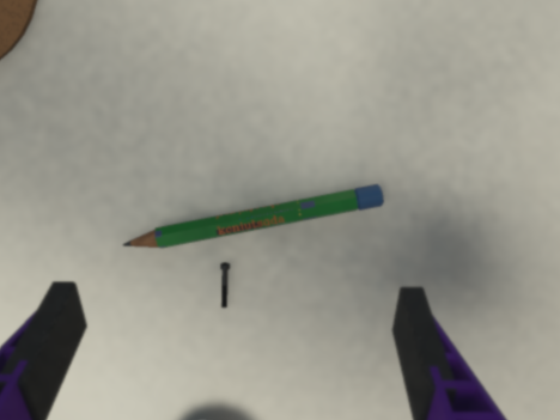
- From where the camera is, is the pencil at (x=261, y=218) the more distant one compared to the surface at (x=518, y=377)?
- No
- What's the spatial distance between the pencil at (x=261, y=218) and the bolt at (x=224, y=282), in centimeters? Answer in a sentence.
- The vector from the pencil at (x=261, y=218) to the bolt at (x=224, y=282) has a length of 3.7 centimeters.
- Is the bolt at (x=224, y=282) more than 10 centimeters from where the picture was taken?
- Yes
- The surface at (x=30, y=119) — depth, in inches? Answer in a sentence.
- Looking through the camera, the surface at (x=30, y=119) is about 8.3 inches away.
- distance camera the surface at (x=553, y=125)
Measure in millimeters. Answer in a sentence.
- In camera coordinates, the surface at (x=553, y=125) has a depth of 220 millimeters.
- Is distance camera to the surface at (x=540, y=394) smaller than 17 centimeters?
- No
